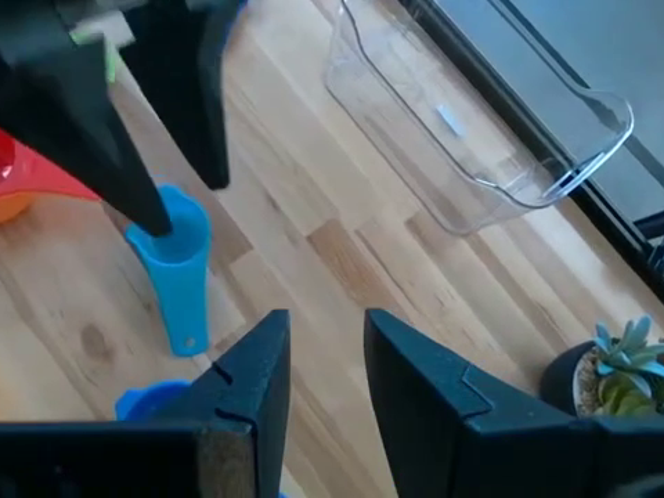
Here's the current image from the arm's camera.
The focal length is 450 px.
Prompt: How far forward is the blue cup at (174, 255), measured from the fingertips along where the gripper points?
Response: 9.9 inches

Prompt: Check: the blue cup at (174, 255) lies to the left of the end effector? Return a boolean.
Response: true

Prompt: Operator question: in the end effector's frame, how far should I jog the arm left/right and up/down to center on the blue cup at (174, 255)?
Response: left 4.2 inches and down 3.1 inches

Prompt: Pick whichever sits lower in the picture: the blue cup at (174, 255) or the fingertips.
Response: the fingertips

